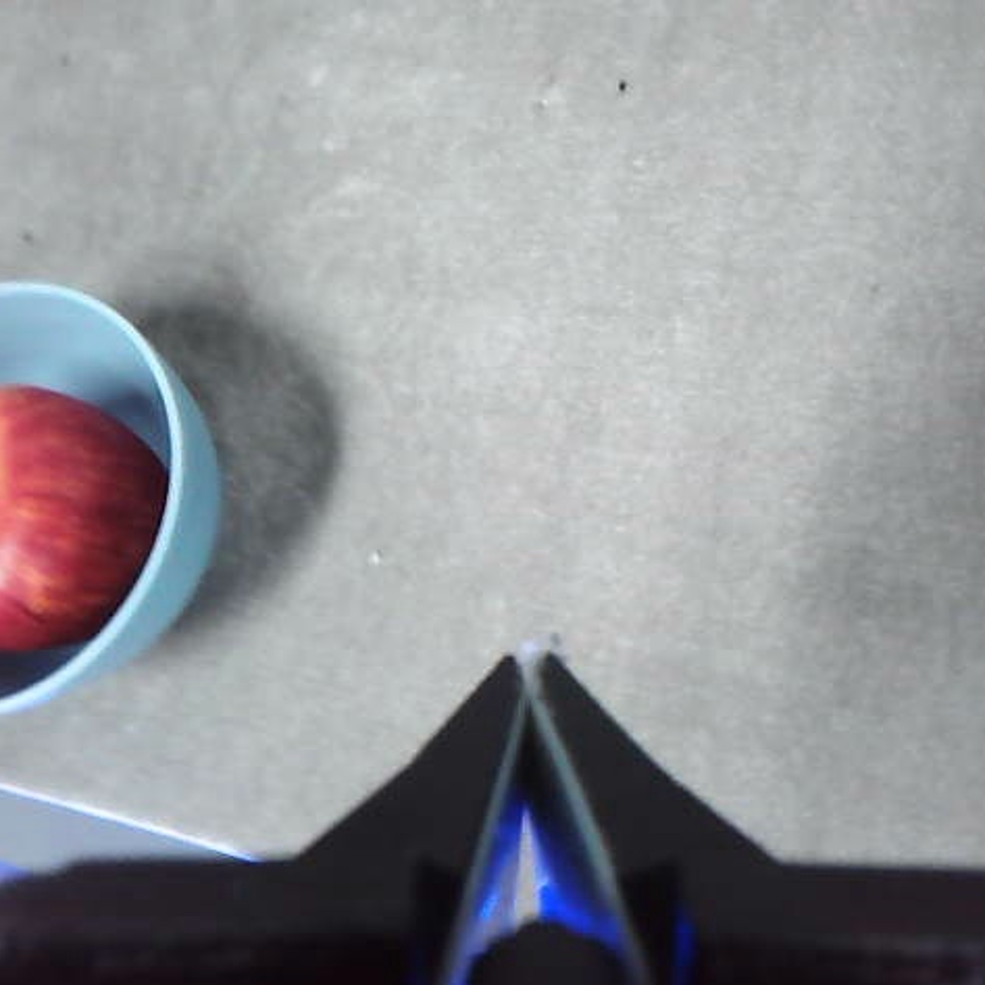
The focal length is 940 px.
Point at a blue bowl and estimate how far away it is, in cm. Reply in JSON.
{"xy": [1, 334], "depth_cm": 28.5}
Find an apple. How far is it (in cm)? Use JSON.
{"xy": [19, 500], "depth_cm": 23.8}
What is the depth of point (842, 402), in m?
0.264
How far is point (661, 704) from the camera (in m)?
0.257
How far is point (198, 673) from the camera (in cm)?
29.1
